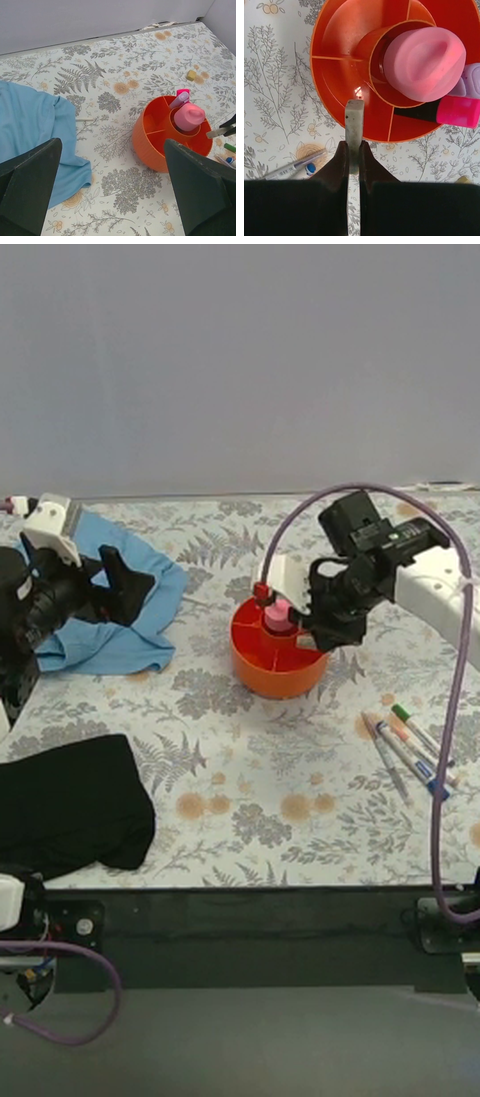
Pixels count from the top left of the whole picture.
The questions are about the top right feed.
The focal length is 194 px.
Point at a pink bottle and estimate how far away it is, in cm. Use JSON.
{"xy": [423, 64], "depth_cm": 10.0}
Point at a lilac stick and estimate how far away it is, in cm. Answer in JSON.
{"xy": [475, 81], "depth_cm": 12.1}
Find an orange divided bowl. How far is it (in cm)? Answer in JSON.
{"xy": [328, 78], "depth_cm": 22.5}
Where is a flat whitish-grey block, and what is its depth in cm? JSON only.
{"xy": [355, 123], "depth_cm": 12.8}
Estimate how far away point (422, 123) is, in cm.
19.8
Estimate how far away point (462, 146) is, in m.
0.32
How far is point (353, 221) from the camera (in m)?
0.35
